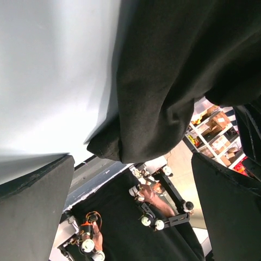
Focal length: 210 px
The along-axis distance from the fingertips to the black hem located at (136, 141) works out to 0.2 inches.
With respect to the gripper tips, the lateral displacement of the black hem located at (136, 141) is 0.2 inches right.
